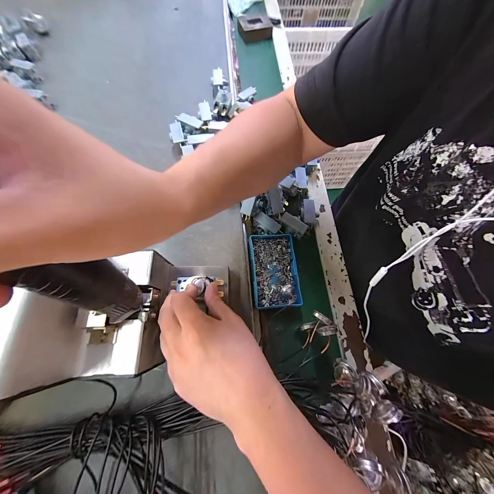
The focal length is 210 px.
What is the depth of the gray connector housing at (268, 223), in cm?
35.1
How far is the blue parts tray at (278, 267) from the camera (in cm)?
32.9
